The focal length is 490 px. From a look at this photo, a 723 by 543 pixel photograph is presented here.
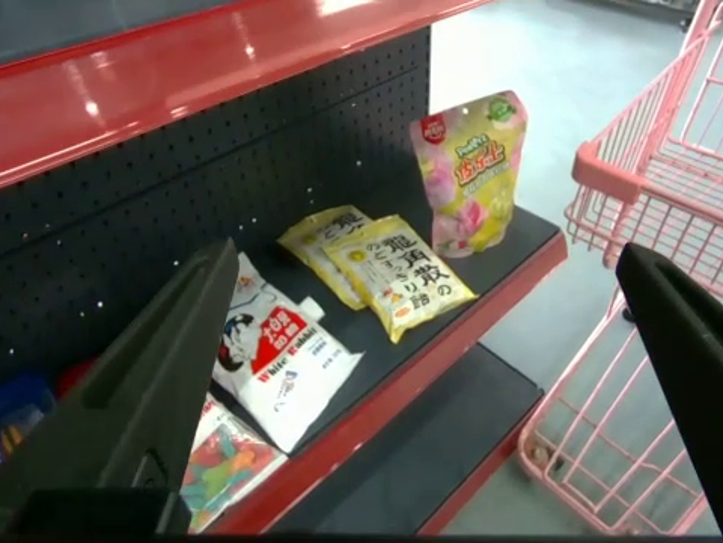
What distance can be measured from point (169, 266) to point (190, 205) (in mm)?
82

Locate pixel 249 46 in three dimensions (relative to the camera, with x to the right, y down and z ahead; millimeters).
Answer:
(-55, -112, 250)

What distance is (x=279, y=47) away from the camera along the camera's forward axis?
0.845ft

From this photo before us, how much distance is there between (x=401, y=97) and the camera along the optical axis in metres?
0.773

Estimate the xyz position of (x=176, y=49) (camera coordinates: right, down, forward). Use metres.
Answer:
(-0.084, -0.102, 0.232)

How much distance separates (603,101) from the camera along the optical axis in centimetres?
203.4

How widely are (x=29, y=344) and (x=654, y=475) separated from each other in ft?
3.248

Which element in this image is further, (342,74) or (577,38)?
(577,38)

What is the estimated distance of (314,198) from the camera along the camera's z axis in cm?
74.8

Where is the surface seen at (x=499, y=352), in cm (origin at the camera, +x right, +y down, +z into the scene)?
(31.4, 18.5, 109.6)

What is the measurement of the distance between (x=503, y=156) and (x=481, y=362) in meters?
0.487

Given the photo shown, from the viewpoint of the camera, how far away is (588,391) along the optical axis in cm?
100.2

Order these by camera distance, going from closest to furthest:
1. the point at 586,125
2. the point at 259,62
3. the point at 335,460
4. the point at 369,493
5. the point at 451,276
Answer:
the point at 259,62 → the point at 335,460 → the point at 451,276 → the point at 369,493 → the point at 586,125

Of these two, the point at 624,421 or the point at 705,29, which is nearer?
the point at 705,29

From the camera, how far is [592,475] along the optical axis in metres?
0.796

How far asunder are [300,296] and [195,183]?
19.0 centimetres

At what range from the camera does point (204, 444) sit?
1.608ft

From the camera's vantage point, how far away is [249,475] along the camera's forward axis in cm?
48.1

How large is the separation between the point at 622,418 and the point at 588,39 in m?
2.231

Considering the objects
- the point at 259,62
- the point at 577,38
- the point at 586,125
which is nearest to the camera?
the point at 259,62

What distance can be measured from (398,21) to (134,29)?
5.71 inches

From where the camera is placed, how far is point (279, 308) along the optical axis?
57.8cm

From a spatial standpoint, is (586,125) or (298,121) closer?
(298,121)
